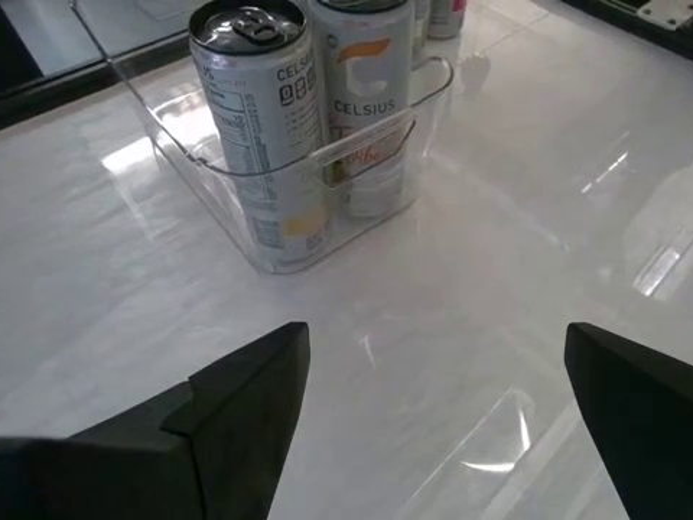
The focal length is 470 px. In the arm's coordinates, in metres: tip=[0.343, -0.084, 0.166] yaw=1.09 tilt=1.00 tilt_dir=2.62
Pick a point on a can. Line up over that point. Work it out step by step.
Can: at (251, 52)
Spot straight below the gripper: (401, 497)
Error right in the image ≈ -0.076 m
Error up in the image ≈ 0.149 m
Image right, in the arm's axes = (cos(yaw), sin(yaw)) = (cos(1.09), sin(1.09)) = (0.462, 0.887)
Image up, in the arm's axes = (-sin(yaw), cos(yaw)) = (-0.887, 0.462)
Move = error right × image right + error up × image up = -0.076 × (0.462, 0.887) + 0.149 × (-0.887, 0.462) = (-0.167, 0.001) m
Goal = tip + move = (0.343, -0.084) + (-0.167, 0.001) = (0.176, -0.083) m
Distance to move = √((-0.167)² + 0.001²) = 0.167 m
Lined up to begin with (within 0.02 m)? 0.167 ≥ 0.02, so no
